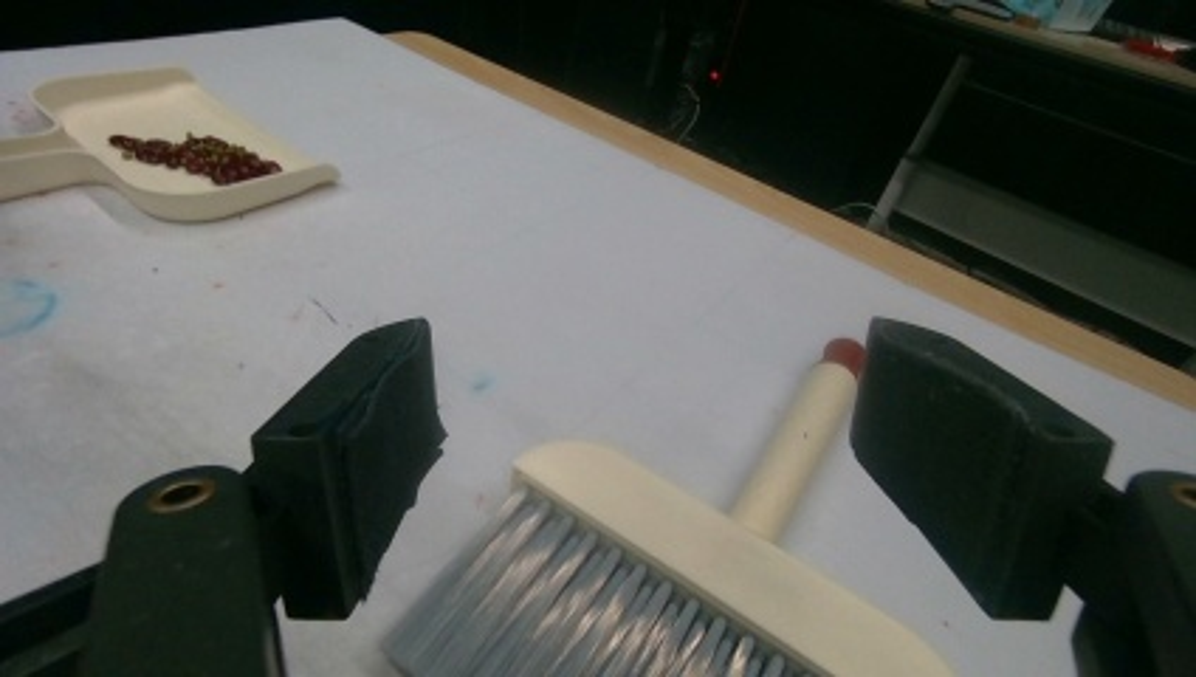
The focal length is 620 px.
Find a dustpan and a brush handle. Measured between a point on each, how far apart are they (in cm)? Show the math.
Dustpan: at (150, 105), depth ≈ 41.6 cm
Brush handle: at (825, 401), depth ≈ 26.6 cm
Difference in the image plane ≈ 44.5 cm
Depth difference = 41.6 − 26.6 = 15.0 cm
Straight-line distance = √(difference in the image plane² + depth difference²) = √(44.5² + 15.0²) = 47.0 cm
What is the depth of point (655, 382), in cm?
29.3
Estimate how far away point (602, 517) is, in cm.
20.4
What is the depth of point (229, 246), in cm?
31.4
